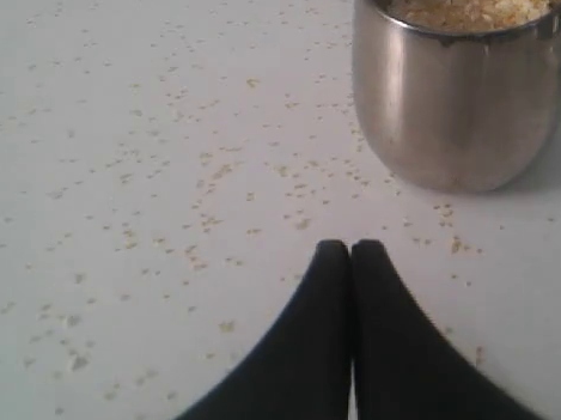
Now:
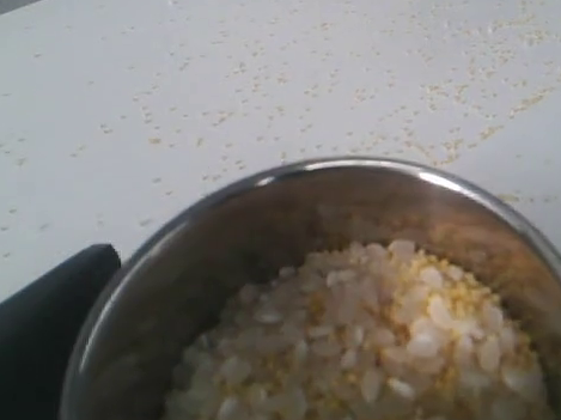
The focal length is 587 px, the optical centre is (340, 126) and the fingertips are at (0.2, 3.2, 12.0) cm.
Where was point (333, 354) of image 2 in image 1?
[461, 5]
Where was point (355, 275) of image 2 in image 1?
out of view
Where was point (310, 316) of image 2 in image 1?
out of view
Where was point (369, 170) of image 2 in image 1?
out of view
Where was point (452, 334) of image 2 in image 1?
[519, 7]
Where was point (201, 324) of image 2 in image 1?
out of view
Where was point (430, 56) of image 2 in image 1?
out of view
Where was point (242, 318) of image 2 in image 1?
out of view
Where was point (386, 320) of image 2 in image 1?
out of view
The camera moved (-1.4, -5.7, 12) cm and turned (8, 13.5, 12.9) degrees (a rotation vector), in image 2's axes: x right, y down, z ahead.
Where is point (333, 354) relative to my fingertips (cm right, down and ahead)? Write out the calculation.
In image 1: (461, 5)
Lens distortion: small
With the camera's turn undone = (461, 5) rotated by (-8, -13.5, -12.9) degrees = (301, 82)
Disparity in y = 82 - 354 = -272 px
Pixels from centre = 82 - 126 = -44 px
Depth = (focal length * move down - pixels from centre * move ahead) / disparity = (587 * (-5.7) - (-44) * 12) / (-272) = (-3345.9 - (-528)) / (-272) = -2817.9 / (-272) = 10.4 cm
Right of the camera = (x - centre x) * depth / focal length = (333 - 340) * 10.4 / 587 = -0.1 cm
Down from the camera = (y - centre y) * depth / focal length = (354 - 126) * 10.4 / 587 = 4.0 cm
From the fingertips = (right, down, depth) - fingertips = (-0.1, 4.0, 10.4) - (0.2, 3.2, 12.0) = (-0.3, 0.8, -1.6) cm
Would the fingertips close on that exact spot? yes
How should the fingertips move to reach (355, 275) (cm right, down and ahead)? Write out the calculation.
In image 1: out of view, so can't triangulate
Estimated depth ≈ 11.6 cm
Right of the camera = (x - centre x) * depth / focal length = (355 - 340) * 11.6 / 587 = 0.3 cm
Down from the camera = (y - centre y) * depth / focal length = (275 - 126) * 11.6 / 587 = 2.9 cm
From the fingertips = (right, down, depth) - fingertips = (0.3, 2.9, 11.6) - (0.2, 3.2, 12.0) = (0.1, -0.3, -0.4) cm
Would the fingertips close on that exact spot? yes
